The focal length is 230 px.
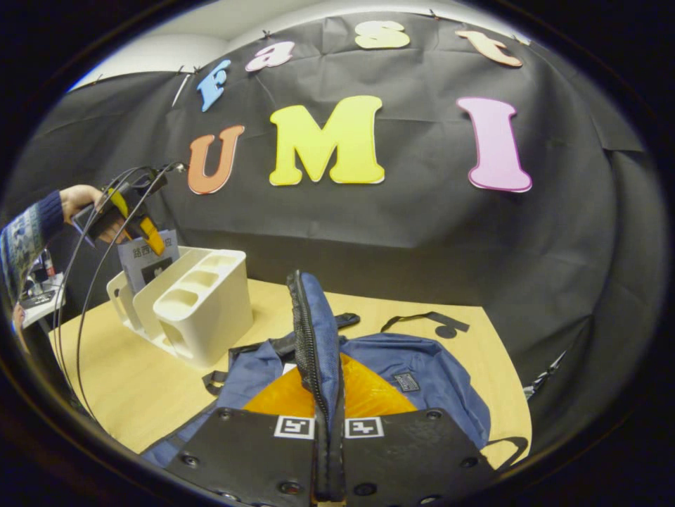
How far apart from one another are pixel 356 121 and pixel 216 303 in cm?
61.5

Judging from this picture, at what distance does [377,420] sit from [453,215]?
1.778ft

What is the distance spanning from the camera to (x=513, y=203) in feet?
1.36

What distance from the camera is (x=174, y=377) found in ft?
0.91

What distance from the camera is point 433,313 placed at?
1.807ft

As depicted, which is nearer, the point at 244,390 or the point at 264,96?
the point at 244,390

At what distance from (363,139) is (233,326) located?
61.4 centimetres

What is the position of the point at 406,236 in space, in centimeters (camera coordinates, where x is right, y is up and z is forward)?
(17.7, 5.1, 55.7)

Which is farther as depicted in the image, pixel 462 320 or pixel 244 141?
pixel 244 141

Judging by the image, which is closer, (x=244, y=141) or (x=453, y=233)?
(x=453, y=233)

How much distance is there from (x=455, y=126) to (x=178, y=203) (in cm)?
110.9

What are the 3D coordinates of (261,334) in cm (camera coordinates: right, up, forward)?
(-17.5, -20.9, 46.6)

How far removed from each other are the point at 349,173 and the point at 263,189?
29.5 cm

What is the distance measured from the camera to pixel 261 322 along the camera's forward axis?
20.21 inches

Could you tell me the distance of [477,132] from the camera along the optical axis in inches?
15.67

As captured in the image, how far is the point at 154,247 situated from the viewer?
1.229 feet

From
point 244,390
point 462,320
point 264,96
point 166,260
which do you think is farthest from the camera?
point 264,96

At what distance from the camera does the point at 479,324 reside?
48.3 centimetres

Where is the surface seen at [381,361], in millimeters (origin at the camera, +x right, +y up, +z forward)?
(75, -205, 333)

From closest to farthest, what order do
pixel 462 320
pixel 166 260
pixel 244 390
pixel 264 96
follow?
pixel 244 390, pixel 166 260, pixel 462 320, pixel 264 96

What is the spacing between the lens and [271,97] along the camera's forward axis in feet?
1.94

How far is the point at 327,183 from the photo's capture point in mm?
605

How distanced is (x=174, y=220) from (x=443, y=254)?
112.2cm
